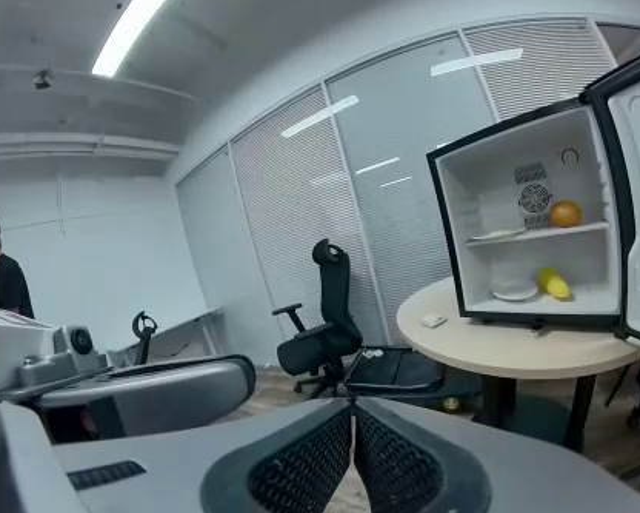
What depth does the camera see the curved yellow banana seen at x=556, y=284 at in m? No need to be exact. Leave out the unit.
0.4
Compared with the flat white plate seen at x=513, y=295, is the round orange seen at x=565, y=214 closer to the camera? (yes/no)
yes
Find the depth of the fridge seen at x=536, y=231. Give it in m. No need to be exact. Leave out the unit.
0.4
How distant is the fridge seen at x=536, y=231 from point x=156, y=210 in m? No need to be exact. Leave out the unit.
3.3
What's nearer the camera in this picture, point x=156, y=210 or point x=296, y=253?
point x=296, y=253
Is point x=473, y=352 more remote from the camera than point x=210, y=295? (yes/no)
no
